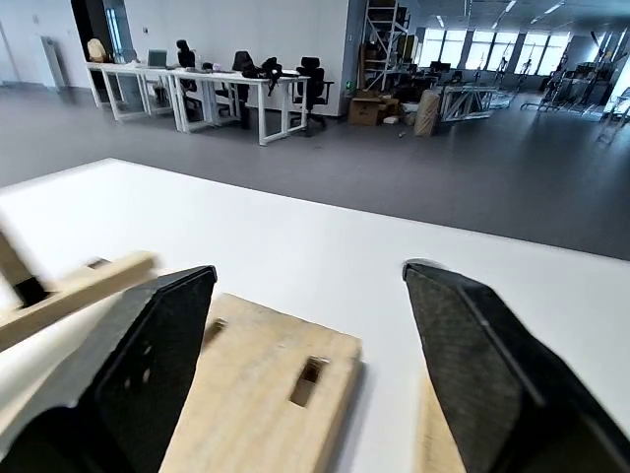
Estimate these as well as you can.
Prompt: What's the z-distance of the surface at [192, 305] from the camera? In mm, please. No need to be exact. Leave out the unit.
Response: 84

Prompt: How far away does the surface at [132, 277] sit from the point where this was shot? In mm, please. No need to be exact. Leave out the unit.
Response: 299

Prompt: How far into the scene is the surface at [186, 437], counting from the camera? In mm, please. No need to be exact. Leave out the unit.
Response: 173

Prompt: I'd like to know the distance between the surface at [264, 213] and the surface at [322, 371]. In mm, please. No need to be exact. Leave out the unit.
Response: 315

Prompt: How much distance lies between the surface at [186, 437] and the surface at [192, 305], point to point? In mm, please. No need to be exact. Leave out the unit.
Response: 134

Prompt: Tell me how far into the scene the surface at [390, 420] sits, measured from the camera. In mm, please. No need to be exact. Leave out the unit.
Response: 209

